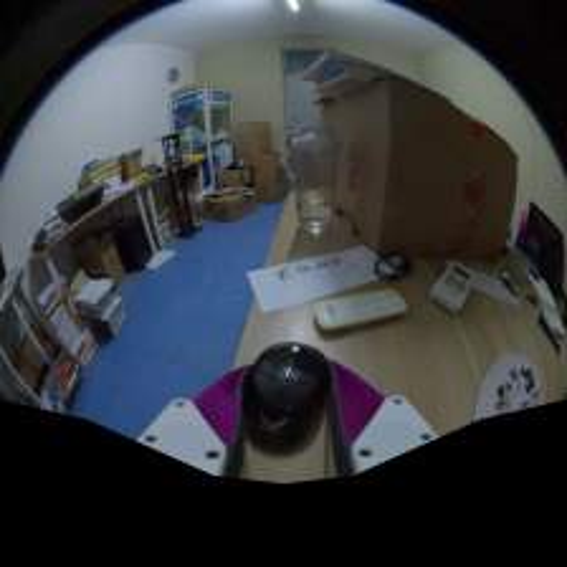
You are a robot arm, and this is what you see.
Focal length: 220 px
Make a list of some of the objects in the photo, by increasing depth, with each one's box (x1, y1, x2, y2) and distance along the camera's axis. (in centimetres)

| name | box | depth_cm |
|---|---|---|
| white remote control | [314, 289, 408, 332] | 24.4 |
| white air conditioner remote | [430, 266, 471, 314] | 25.9 |
| white paper sheet | [248, 246, 377, 311] | 31.5 |
| clear glass pitcher | [291, 127, 339, 235] | 33.7 |
| cardboard box | [119, 149, 144, 182] | 155.2 |
| cardboard box | [205, 195, 256, 223] | 234.4 |
| large brown cardboard box | [233, 122, 271, 165] | 254.7 |
| cardboard box | [215, 167, 253, 187] | 268.8 |
| cardboard box | [253, 167, 289, 202] | 282.7 |

